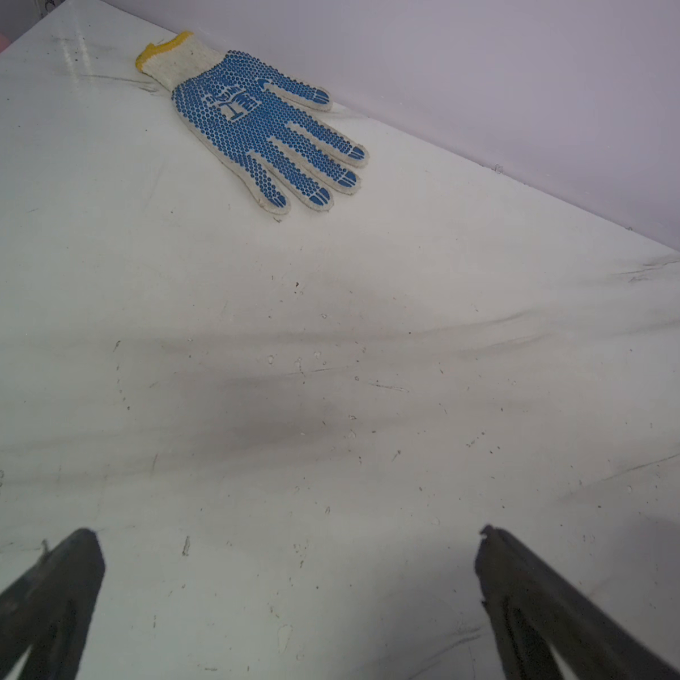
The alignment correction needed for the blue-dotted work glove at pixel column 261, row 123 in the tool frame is 3.3 cm to the left and 9.1 cm up.
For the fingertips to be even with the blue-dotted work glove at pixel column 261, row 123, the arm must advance 33.4 cm.
